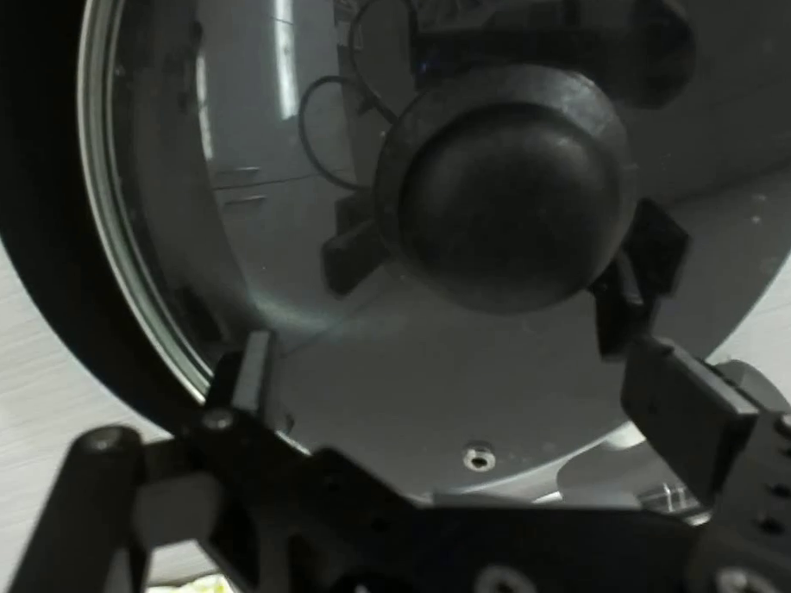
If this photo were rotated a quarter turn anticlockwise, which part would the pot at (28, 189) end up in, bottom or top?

Bottom.

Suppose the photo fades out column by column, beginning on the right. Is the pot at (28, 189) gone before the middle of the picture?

No.

